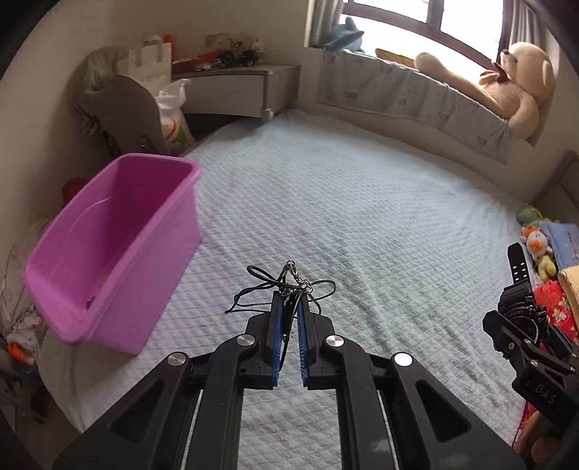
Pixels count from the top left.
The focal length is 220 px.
quick q: the spot at [356, 122] farther from cam than the spot at [224, 218]? Return a boolean.
true
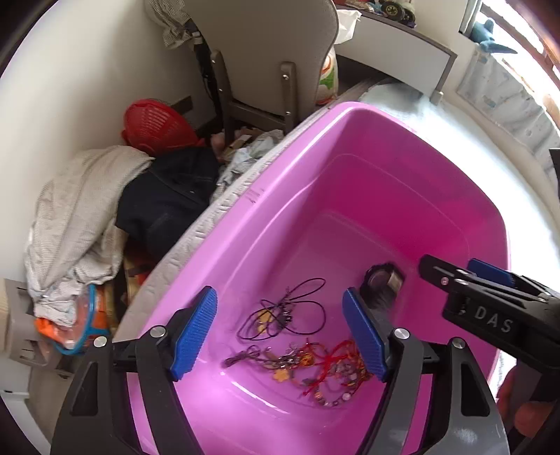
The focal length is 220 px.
quick q: the spot at [243, 405] farther from cam than the spot at [376, 223]? Return a boolean.
false
